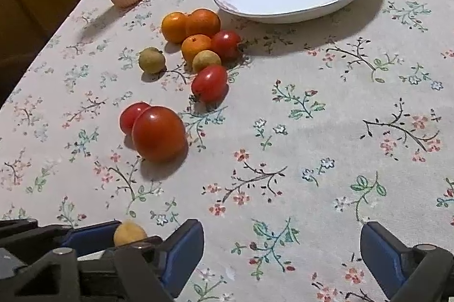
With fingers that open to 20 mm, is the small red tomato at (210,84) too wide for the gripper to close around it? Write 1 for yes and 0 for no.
1
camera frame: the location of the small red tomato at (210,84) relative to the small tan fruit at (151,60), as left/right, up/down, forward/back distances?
Right by 70 mm / down by 34 mm / back by 45 mm.
